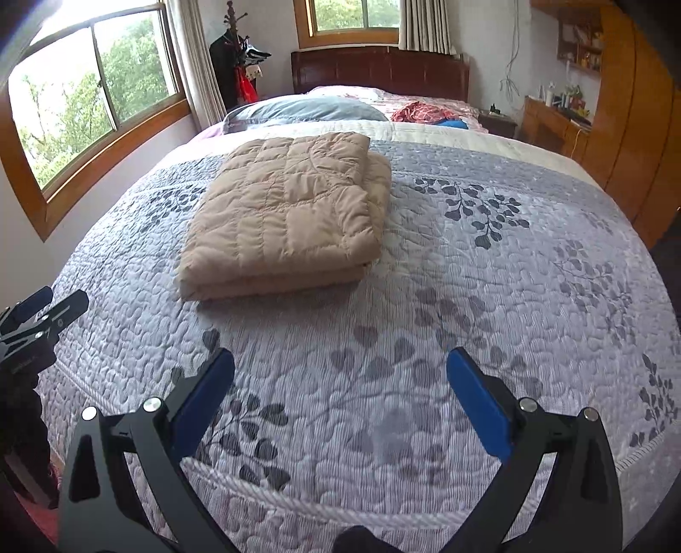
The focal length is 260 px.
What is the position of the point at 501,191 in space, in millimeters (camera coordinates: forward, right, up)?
(380, 285, 156)

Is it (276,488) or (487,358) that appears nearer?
(276,488)

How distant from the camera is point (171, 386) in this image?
0.22 metres

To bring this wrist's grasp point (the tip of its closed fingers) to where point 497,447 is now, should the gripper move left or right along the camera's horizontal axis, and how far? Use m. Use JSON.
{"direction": "right", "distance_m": 0.050}

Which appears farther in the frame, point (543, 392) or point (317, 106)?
point (317, 106)

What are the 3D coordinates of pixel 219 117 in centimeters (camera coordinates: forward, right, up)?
(159.8, -93.9, 126.8)

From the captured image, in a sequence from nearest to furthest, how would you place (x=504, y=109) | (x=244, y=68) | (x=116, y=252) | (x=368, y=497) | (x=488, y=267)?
(x=368, y=497), (x=488, y=267), (x=116, y=252), (x=244, y=68), (x=504, y=109)

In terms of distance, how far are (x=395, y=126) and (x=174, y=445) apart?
73.7 cm

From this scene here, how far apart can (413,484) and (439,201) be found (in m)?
0.36

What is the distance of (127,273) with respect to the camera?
0.33m

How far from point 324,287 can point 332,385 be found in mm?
107

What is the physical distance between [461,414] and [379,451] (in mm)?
77

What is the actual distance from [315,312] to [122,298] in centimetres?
30.7

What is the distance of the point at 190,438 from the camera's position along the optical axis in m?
0.07

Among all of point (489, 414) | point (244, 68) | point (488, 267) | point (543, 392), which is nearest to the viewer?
point (489, 414)

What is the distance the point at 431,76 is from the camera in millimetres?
1806

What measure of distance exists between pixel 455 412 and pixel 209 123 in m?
2.15

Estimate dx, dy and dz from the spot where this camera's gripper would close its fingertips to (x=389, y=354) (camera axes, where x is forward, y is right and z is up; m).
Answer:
(0.100, 0.044, -0.032)

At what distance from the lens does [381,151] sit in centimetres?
48.5

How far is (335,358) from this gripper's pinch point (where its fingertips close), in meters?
0.11

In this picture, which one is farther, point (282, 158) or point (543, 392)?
point (282, 158)

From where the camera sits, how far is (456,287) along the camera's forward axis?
0.878 ft

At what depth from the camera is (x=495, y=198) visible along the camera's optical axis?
1.201ft

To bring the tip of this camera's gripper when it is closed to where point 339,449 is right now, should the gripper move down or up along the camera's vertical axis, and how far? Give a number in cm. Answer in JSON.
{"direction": "down", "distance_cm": 10.1}

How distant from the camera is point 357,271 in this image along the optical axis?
0.847 feet

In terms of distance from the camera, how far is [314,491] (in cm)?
15.8

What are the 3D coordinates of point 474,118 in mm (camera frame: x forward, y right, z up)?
(1614, 1087, 1302)
